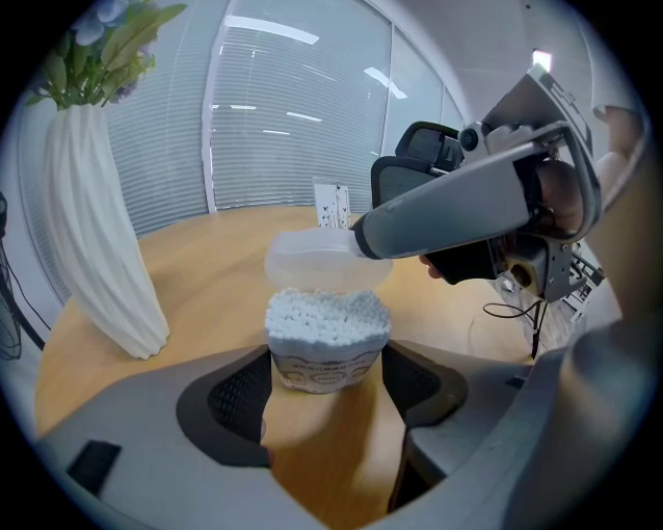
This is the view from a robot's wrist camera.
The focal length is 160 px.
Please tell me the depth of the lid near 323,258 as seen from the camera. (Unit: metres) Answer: 0.084 m
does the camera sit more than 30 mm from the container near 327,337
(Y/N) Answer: Y
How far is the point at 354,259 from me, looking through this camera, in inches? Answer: 3.4 in
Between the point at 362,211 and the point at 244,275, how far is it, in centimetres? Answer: 113.6 cm
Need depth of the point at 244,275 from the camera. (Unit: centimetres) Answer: 22.4 cm
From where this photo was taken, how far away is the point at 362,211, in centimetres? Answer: 119.9 cm
